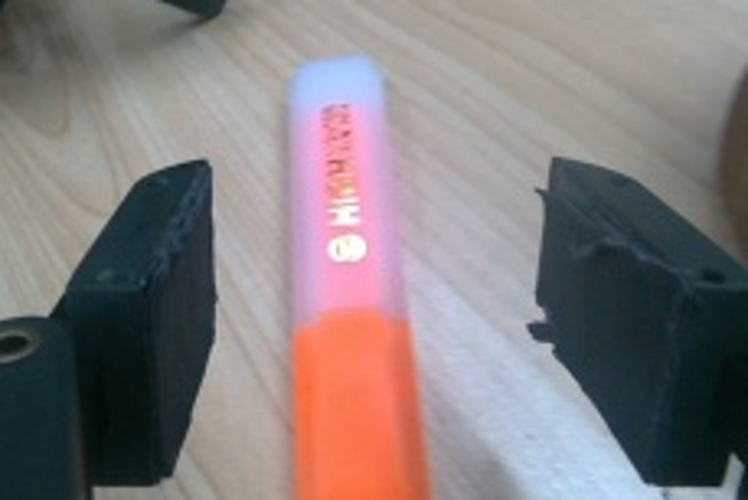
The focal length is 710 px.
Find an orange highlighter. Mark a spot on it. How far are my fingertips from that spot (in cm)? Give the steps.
Where the fingertips would meet: pixel (374, 214), depth ≈ 11.2 cm
Orange highlighter: pixel (360, 442), depth ≈ 12.8 cm
Ahead = object depth − fingertip depth = 12.8 − 11.2 = 1.6 cm
Right of the fingertips ≈ -0.1 cm
Down from the fingertips ≈ 4.2 cm
Distance = √(ahead² + right² + down²) = √(1.6² + (-0.1)² + 4.2²) = 4.5 cm
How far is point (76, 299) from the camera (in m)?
0.070
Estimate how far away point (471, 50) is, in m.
0.209
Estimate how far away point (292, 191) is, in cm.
17.2
